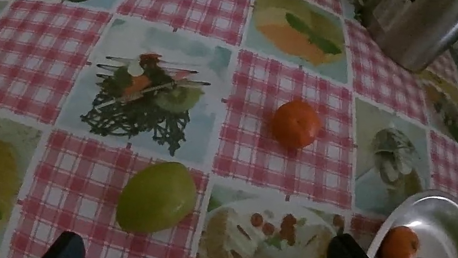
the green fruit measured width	0.05 m.
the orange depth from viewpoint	0.21 m.
